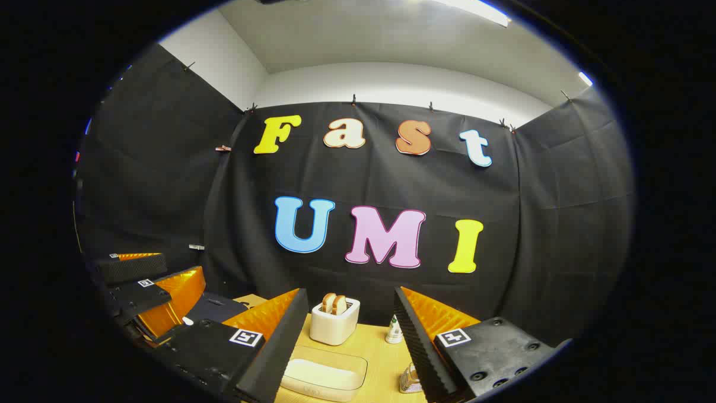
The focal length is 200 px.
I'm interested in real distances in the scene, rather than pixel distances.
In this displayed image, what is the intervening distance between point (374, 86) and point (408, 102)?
1.078ft

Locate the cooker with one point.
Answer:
(215, 310)

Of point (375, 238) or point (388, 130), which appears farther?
point (388, 130)

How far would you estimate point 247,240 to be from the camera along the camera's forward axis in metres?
0.94

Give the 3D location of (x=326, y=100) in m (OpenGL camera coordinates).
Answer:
(-0.235, 0.887, -1.267)

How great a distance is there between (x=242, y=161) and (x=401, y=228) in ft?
3.57

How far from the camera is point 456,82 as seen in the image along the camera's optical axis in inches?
51.85

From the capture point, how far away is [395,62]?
1431 millimetres

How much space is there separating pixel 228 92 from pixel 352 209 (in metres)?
1.46

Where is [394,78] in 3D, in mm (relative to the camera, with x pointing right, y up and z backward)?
(334, 1234, -1342)

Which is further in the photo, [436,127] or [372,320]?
[436,127]

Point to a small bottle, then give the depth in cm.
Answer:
(394, 331), 53.6 cm

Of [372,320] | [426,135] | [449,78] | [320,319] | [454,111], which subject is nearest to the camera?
[320,319]

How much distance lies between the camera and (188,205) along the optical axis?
2.414ft

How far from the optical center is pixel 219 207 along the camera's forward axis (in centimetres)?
94.2

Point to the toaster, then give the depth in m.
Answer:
(334, 322), 0.509 m

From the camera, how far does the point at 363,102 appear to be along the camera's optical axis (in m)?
1.17

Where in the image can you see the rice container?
[325,376]

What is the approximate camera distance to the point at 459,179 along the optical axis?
95.0 cm

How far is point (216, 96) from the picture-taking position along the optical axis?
85.3 cm

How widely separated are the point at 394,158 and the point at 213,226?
3.762 ft
